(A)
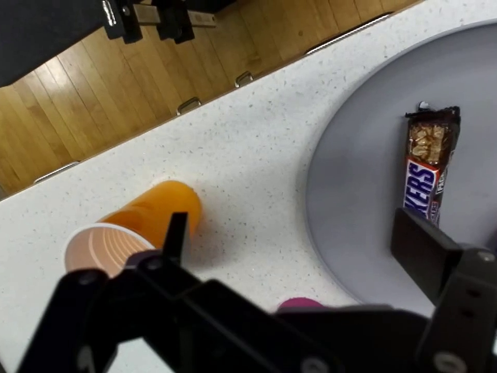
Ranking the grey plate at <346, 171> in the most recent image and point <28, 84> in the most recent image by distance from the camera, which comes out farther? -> point <28, 84> in the most recent image
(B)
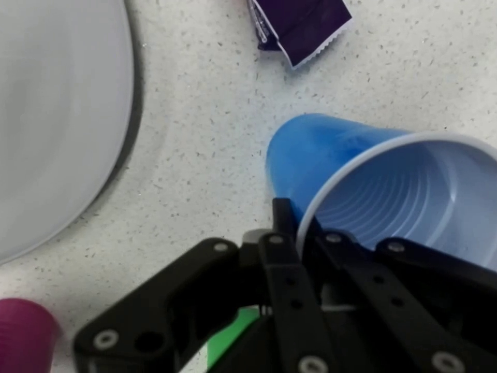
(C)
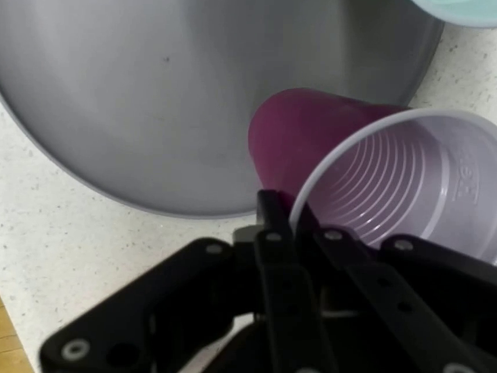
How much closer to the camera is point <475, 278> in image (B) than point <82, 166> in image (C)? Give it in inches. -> 5.7
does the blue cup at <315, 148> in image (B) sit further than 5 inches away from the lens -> Yes
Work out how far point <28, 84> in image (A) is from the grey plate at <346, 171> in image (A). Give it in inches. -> 55.5
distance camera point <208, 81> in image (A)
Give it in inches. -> 47.5
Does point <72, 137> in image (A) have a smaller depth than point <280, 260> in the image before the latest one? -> No
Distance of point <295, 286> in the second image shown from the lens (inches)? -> 3.8
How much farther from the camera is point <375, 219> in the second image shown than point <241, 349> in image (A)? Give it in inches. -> 5.3
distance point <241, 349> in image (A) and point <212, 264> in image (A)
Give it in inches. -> 13.0
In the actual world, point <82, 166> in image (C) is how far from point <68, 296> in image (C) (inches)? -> 4.3
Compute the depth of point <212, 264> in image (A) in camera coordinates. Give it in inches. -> 15.8
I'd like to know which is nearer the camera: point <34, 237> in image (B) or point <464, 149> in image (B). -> point <464, 149> in image (B)
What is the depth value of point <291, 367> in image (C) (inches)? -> 2.9
